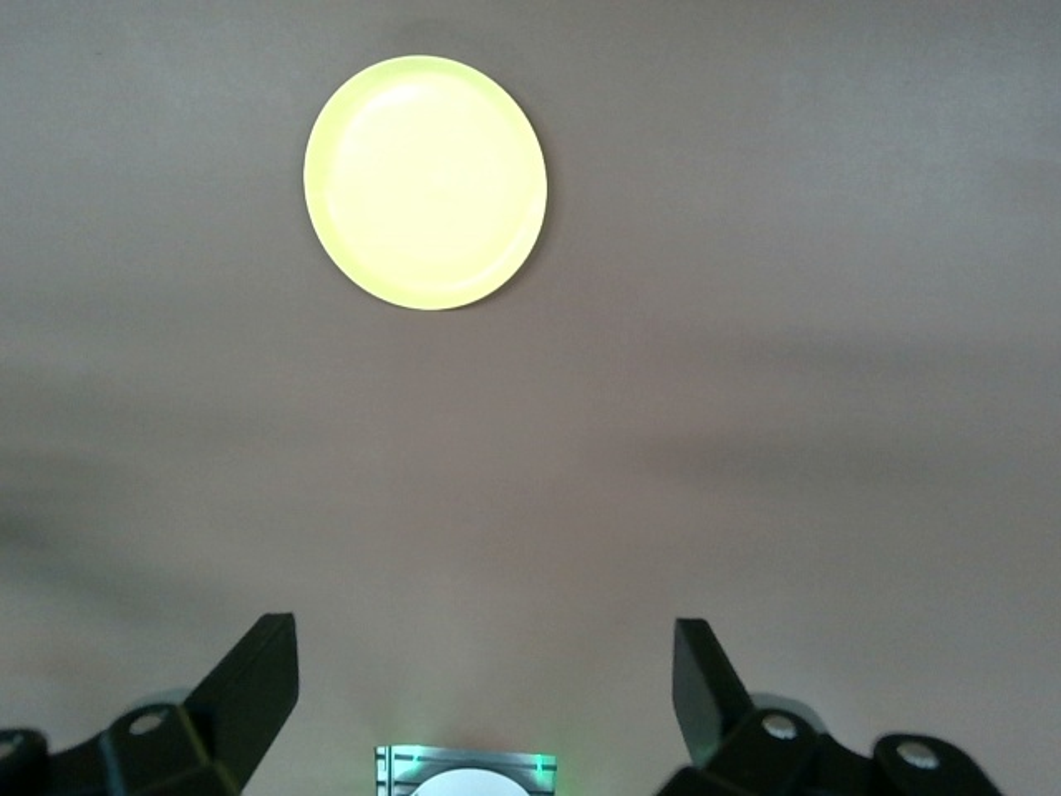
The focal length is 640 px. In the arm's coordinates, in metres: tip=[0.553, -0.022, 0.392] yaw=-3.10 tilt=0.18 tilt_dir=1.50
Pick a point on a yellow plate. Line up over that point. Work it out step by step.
Yellow plate: at (425, 165)
Where the gripper would land: (526, 335)
Error right in the picture ≈ -0.076 m
Error up in the picture ≈ 0.136 m
Picture right, in the arm's axes = (cos(yaw), sin(yaw)) = (cos(-3.10), sin(-3.10)) = (-0.999, -0.042)
Picture up, in the arm's axes = (-sin(yaw), cos(yaw)) = (0.042, -0.999)
Move = error right × picture right + error up × picture up = -0.076 × (-0.999, -0.042) + 0.136 × (0.042, -0.999) = (0.082, -0.133) m
Target = tip + move = (0.553, -0.022) + (0.082, -0.133) = (0.635, -0.155) m
Distance to move = √(0.082² + (-0.133)²) = 0.156 m
Lined up to begin with (within 0.02 m)? 0.156 ≥ 0.02, so no
